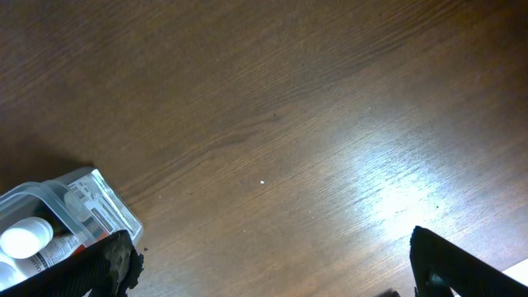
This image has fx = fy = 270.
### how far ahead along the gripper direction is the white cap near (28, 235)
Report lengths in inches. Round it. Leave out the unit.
4

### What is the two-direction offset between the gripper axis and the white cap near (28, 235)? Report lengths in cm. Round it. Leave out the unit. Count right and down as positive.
[-20, 9]

